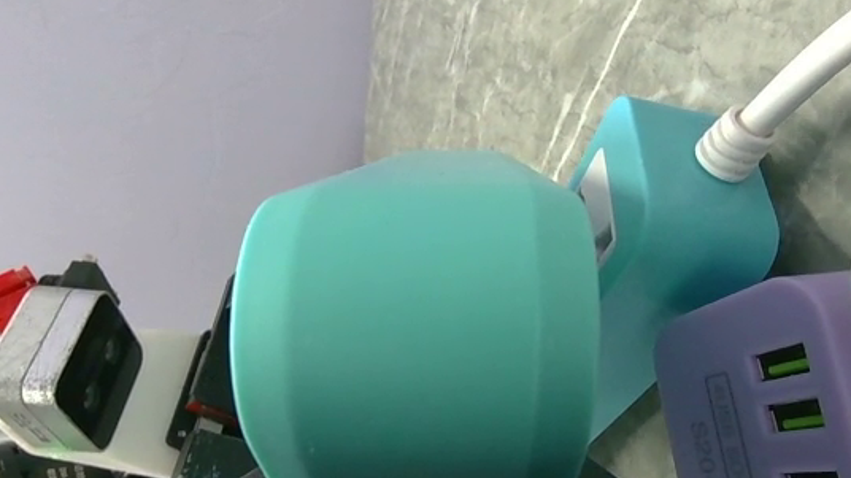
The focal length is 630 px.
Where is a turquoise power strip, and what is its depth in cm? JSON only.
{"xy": [416, 297], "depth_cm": 6.1}
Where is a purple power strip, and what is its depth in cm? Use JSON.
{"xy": [788, 423], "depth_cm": 10.9}
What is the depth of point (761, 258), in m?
0.133
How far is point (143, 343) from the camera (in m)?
0.228
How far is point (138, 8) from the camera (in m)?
0.516
